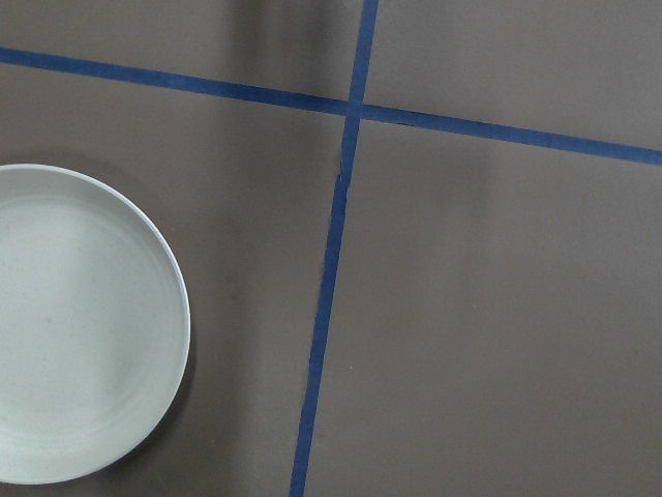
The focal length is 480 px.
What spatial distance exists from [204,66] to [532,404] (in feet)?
1.057

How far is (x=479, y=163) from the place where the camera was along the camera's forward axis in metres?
0.326

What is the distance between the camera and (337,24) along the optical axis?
32.0 centimetres

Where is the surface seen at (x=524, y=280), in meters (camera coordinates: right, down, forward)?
(0.133, 0.023, 0.330)

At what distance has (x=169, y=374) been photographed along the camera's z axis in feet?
1.043

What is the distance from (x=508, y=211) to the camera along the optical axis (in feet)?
1.076

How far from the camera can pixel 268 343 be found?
328 millimetres

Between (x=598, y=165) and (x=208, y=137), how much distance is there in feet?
0.875

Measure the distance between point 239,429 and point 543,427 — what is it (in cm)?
21.2

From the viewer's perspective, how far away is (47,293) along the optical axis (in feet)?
1.058

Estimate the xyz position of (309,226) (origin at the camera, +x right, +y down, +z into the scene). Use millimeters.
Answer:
(-15, -14, 325)

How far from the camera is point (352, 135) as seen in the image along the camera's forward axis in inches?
12.73

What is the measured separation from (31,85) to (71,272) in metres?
0.128

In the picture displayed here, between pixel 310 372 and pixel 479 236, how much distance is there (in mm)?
149

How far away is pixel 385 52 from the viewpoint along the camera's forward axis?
32.2 centimetres

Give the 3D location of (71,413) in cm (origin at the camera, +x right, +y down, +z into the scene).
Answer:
(-17.7, 11.4, 32.5)

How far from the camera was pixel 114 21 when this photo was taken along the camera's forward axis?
317 mm

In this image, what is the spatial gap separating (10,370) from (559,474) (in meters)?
0.387
